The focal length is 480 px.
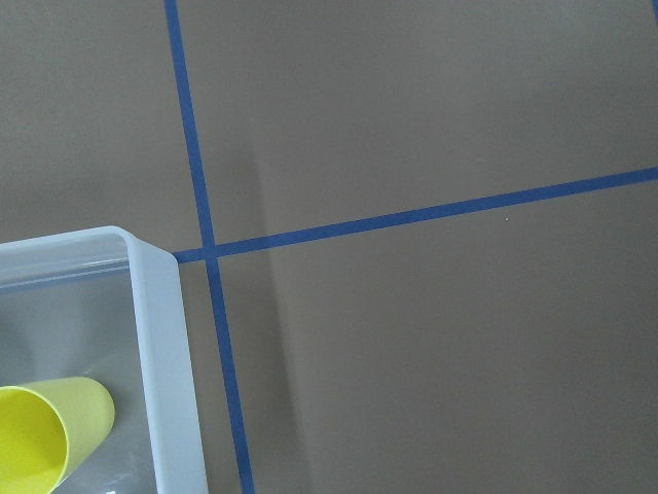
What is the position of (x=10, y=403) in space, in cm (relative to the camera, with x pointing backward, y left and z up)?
(-34.3, 23.0, -11.1)

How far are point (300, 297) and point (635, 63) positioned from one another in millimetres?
336

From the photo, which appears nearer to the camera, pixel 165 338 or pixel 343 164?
pixel 165 338

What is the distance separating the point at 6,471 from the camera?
33.4 centimetres

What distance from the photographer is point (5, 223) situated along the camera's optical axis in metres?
0.39

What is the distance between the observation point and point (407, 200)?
0.39 meters

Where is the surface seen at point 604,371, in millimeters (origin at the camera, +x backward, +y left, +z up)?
(-376, -216, -95)

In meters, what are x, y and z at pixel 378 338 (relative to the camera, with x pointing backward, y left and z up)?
(-0.380, -0.039, -0.070)

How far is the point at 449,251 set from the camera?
0.38m

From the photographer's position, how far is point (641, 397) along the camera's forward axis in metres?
0.37

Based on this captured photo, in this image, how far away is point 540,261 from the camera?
38.3 cm

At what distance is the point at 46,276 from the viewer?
1.269 ft

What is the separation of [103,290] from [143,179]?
0.10 meters

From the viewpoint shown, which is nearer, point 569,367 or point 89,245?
point 89,245

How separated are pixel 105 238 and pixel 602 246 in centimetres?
36.9

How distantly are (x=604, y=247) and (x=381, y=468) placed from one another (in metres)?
0.25

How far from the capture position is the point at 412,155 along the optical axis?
390 millimetres

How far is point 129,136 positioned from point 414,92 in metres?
0.24

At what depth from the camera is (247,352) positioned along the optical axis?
0.38m

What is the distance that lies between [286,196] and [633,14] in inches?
12.83

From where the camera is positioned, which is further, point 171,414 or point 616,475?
point 616,475
